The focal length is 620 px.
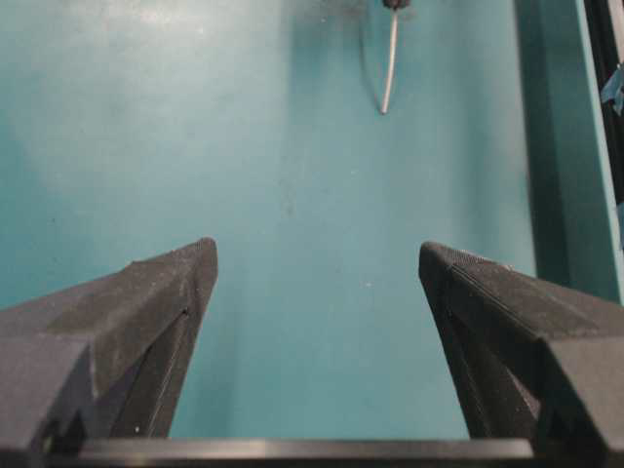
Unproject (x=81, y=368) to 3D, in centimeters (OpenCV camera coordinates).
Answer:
(-3.3, 2.1, 9.2)

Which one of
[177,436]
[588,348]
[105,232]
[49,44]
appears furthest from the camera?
[49,44]

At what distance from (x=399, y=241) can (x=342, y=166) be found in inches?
1.63

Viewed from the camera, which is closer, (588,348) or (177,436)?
(588,348)

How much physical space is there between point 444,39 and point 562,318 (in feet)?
0.75

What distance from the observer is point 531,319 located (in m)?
0.10

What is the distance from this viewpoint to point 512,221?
0.848 ft

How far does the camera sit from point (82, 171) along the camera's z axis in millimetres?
261

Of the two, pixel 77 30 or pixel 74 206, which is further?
pixel 77 30

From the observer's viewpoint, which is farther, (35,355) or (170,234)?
(170,234)

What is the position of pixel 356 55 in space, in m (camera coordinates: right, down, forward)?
(0.026, -0.083, 0.294)

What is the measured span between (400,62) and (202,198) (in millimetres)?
115

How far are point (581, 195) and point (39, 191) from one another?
0.750ft

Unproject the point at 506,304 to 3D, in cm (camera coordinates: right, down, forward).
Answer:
(3.6, 1.3, 10.8)

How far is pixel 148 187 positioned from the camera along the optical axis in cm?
25.9

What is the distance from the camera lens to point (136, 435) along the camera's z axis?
0.12 meters

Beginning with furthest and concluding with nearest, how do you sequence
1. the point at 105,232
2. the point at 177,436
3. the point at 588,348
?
the point at 105,232 > the point at 177,436 > the point at 588,348

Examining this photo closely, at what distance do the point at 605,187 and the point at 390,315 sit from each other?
11.3 cm

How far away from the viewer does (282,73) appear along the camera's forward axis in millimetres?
288

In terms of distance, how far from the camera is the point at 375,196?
0.26m

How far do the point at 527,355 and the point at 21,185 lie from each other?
0.736 feet

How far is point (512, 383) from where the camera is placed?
0.13m

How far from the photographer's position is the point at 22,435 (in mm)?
86
